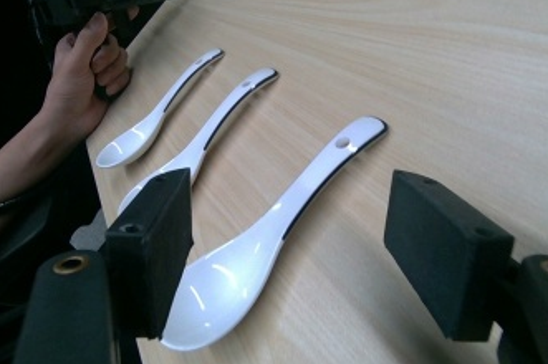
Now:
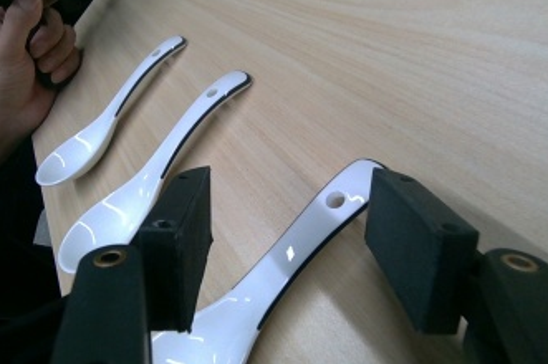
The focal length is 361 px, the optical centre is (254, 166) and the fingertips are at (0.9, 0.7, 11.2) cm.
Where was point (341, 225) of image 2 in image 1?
[346, 159]
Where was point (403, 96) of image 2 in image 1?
[396, 72]
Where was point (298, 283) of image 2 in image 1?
[313, 212]
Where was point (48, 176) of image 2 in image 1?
[106, 160]
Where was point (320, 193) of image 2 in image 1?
[330, 142]
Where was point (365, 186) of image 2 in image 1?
[366, 132]
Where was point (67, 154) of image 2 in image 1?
[123, 143]
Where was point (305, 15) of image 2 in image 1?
[321, 23]
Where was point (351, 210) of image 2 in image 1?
[354, 149]
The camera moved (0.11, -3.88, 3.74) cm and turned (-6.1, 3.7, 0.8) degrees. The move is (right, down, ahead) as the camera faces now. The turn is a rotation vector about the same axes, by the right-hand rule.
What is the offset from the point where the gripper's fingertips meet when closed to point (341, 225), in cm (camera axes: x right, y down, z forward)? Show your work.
In image 1: (346, 159)
Lens distortion: small
Corrected for the turn = (346, 159) rotated by (6.1, -3.7, -0.8) degrees = (322, 120)
Parallax in y = 120 − 225 = -105 px
Pixels from centre = 120 − 166 = -46 px
Depth = (focal length × move down − pixels from centre × move ahead) / parallax = (361 × (-3.88) − (-46) × 3.74) / (-105) = (-1400.68 − (-172.04)) / (-105) = -1228.64 / (-105) = 11.7 cm
Right of the camera = (x − centre x) × depth / focal length = (341 − 254) × 11.7 / 361 = 2.8 cm
Down from the camera = (y − centre y) × depth / focal length = (225 − 166) × 11.7 / 361 = 1.9 cm
Offset = (right, down, depth) − fingertips = (2.8, 1.9, 11.7) − (0.9, 0.7, 11.2) = (1.9, 1.2, 0.5) cm
Is that point where the fingertips would close? maybe
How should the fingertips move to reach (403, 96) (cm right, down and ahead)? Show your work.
In image 1: (396, 72)
Lens distortion: small
Corrected for the turn = (396, 72) rotated by (6.1, -3.7, -0.8) degrees = (372, 30)
Parallax in y = 30 − 96 = -66 px
Pixels from centre = 30 − 166 = -136 px
Depth = (focal length × move down − pixels from centre × move ahead) / parallax = (361 × (-3.88) − (-136) × 3.74) / (-66) = (-1400.68 − (-508.64)) / (-66) = -892.04 / (-66) = 13.5 cm
Right of the camera = (x − centre x) × depth / focal length = (403 − 254) × 13.5 / 361 = 5.6 cm
Down from the camera = (y − centre y) × depth / focal length = (96 − 166) × 13.5 / 361 = -2.6 cm
Offset = (right, down, depth) − fingertips = (5.6, -2.6, 13.5) − (0.9, 0.7, 11.2) = (4.7, -3.3, 2.3) cm
Is that point where the fingertips would close? no
